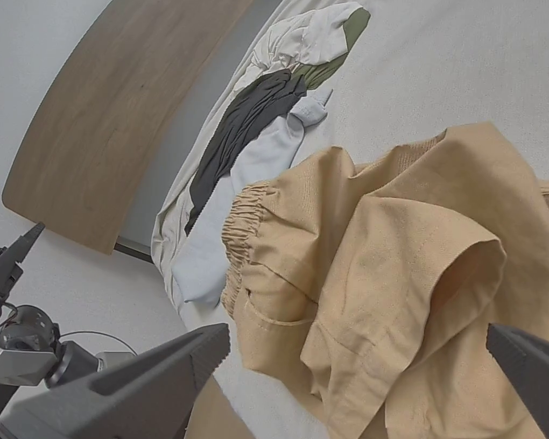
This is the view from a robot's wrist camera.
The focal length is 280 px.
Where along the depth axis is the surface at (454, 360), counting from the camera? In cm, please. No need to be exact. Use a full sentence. In camera coordinates, the surface at (454, 360) has a depth of 12 cm.
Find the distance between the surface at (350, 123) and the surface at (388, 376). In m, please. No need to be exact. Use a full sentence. Measured point to point, the surface at (350, 123) and the surface at (388, 376) are 0.28 m apart.
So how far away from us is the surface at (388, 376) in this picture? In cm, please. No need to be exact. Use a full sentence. The camera sees the surface at (388, 376) at a depth of 12 cm.
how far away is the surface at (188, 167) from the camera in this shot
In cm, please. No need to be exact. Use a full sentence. Along the camera's viewing axis, the surface at (188, 167) is 82 cm out.
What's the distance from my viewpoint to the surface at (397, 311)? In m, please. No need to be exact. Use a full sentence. The surface at (397, 311) sits 0.12 m from the camera.
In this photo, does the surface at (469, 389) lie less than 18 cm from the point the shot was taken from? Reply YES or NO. YES
